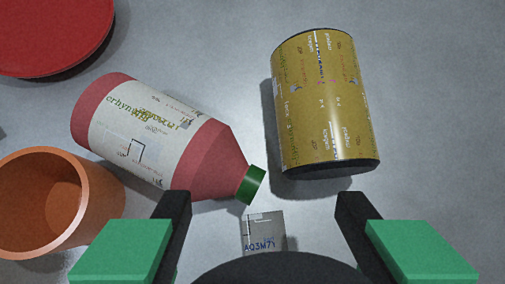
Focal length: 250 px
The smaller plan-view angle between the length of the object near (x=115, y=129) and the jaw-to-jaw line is 26 degrees.
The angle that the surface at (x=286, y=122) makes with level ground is 66 degrees.
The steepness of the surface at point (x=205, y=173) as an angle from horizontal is 42 degrees.
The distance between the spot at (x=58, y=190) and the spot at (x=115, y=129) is 100 millimetres.
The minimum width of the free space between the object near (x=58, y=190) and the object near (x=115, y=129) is 6 millimetres.
